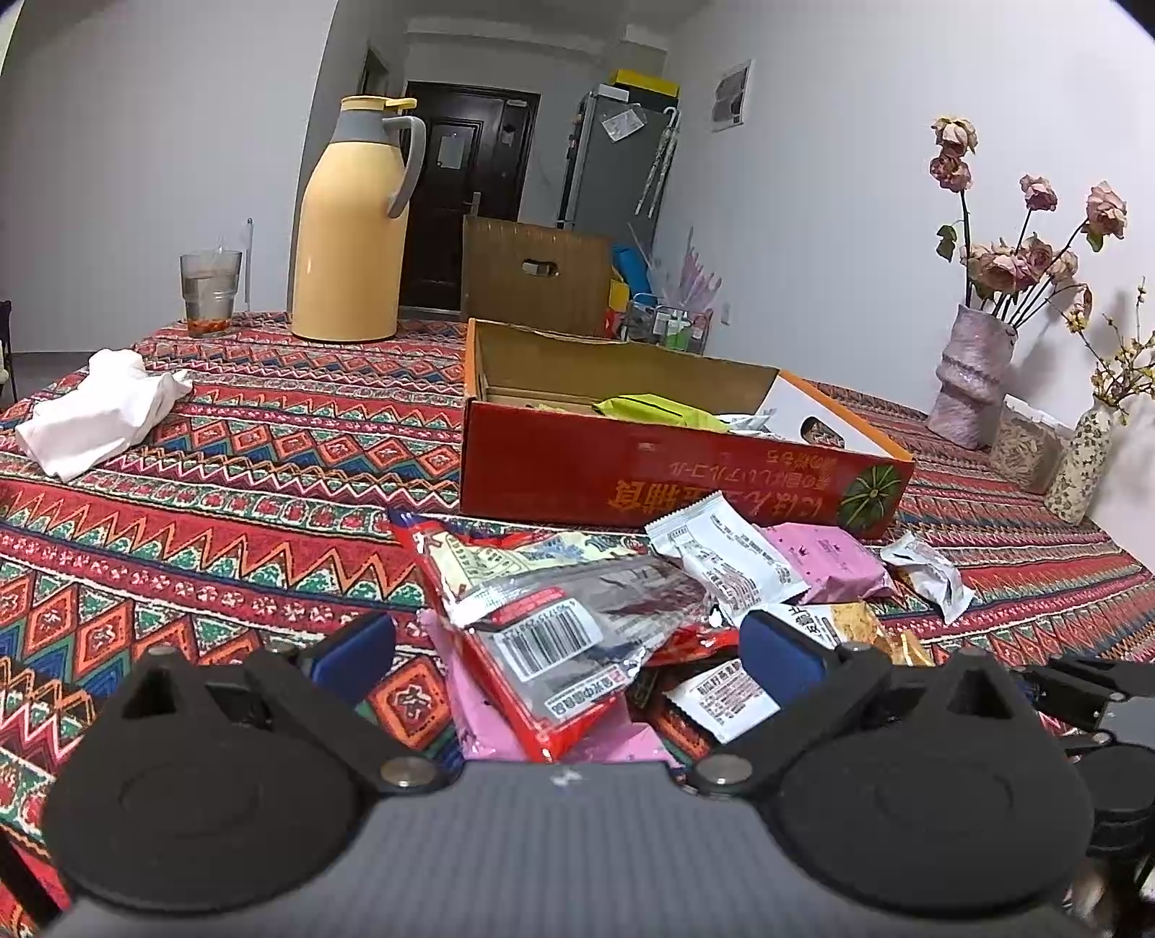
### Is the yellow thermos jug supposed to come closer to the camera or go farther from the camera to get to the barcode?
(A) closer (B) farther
A

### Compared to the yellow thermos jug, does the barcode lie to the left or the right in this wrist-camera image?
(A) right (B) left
A

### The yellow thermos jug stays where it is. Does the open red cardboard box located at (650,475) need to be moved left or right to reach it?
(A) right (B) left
B

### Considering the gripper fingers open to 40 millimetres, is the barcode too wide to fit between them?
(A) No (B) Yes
A

